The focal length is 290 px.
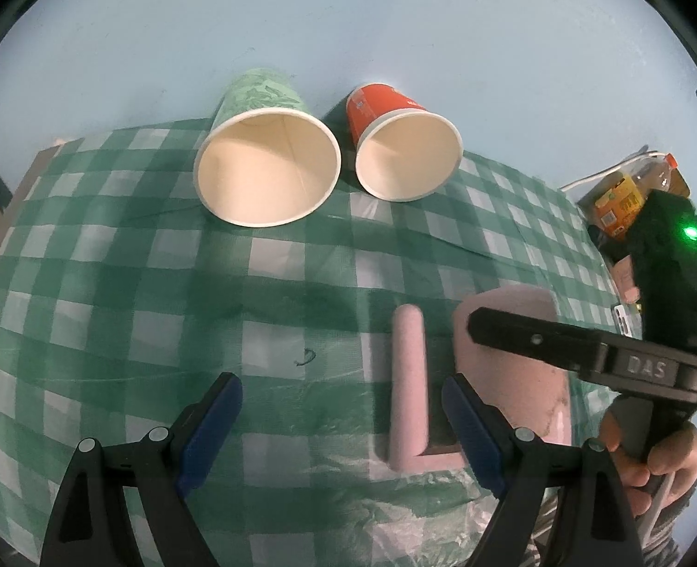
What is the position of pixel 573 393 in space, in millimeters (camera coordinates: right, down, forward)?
(234, 110, 209)

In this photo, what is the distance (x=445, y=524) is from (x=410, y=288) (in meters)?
0.170

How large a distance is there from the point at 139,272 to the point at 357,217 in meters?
0.160

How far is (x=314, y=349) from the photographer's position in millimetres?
158

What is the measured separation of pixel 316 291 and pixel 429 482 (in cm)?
14.2

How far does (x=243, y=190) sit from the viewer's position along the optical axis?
0.179 meters

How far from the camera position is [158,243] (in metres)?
0.155

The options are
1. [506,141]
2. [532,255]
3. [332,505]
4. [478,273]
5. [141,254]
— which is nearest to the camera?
[332,505]

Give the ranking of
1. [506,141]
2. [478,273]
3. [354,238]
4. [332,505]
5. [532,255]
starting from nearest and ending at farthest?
[332,505] → [354,238] → [478,273] → [532,255] → [506,141]

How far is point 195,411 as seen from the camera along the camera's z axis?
7.7 cm

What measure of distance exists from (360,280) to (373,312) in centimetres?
2.4

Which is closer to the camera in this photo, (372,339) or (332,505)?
(332,505)

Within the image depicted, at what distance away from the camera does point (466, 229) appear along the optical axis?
0.250 meters

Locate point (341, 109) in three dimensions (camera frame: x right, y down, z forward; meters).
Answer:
(-0.006, -0.180, 0.254)

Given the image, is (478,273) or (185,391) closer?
(185,391)

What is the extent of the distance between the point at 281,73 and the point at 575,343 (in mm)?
289

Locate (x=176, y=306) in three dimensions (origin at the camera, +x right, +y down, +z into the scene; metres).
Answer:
(-0.099, 0.013, 0.143)

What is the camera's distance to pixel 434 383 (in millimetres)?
172

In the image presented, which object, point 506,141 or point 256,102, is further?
point 506,141

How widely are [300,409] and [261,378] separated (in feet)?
0.087

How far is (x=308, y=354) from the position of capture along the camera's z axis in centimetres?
15.6

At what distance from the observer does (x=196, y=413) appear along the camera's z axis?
0.076 m

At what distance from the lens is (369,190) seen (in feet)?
0.722
